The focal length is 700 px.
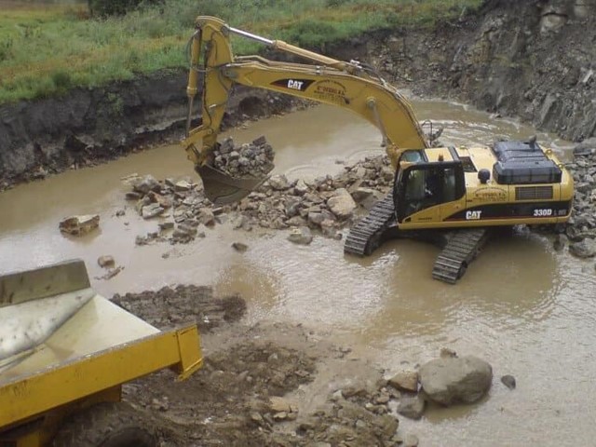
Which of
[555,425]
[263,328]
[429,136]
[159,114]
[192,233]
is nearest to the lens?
[555,425]

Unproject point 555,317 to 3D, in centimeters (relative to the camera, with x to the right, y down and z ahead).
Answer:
(384, 140, 1045)

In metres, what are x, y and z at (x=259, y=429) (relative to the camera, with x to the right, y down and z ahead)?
(-0.42, 2.26, 7.68)

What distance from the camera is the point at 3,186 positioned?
1584 centimetres

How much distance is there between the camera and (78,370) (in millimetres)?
5555

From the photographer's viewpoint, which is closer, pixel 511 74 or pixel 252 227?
pixel 252 227

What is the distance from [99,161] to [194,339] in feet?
39.5

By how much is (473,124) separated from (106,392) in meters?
15.8

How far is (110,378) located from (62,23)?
22.0 m

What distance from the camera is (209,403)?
8.02 m

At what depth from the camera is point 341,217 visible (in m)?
13.2

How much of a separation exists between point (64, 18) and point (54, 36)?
6092 millimetres

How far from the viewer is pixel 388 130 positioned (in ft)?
39.5

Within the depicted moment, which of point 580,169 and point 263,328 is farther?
point 580,169

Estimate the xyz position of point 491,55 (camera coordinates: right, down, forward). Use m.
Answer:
(6.06, -5.27, 21.95)

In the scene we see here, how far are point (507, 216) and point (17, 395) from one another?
864cm

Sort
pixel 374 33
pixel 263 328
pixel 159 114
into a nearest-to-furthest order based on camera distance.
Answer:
pixel 263 328 → pixel 159 114 → pixel 374 33

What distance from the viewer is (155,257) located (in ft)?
40.7

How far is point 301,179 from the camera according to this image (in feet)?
50.4

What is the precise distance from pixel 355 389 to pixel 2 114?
11463 mm

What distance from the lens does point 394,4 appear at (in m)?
26.4

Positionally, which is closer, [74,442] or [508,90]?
[74,442]

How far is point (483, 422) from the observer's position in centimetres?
837
